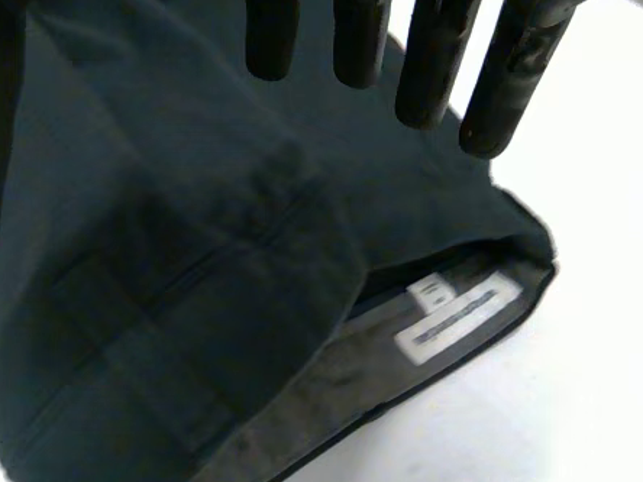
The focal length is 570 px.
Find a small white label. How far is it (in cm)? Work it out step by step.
Pixel: (436, 333)
Endpoints: (450, 301), (470, 332)
Apparent span = sqrt((470 - 450)^2 + (332 - 301)^2) = 37 px
Actual span ≈ 1.7 cm
Distance from the camera = focal length * actual span / apparent span = 570 * 1.7 / 37 = 26.2 cm
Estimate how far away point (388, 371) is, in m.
0.246
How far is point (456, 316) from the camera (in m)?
0.270
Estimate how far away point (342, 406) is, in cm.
23.2
